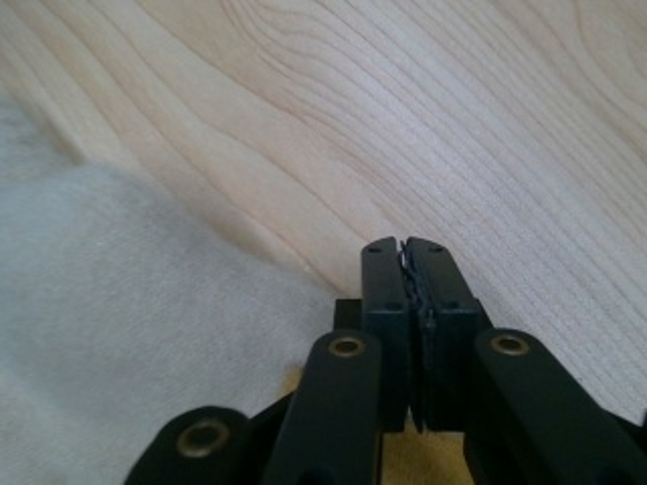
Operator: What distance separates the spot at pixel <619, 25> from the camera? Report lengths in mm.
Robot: 133
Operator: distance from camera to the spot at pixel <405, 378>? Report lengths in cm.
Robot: 7.6
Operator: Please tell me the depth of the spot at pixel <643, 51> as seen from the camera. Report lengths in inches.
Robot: 5.1
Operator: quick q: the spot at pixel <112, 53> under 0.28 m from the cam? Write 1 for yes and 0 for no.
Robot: 1
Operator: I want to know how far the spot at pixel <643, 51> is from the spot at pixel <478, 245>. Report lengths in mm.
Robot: 85
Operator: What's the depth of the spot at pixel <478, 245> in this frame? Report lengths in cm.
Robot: 12.1
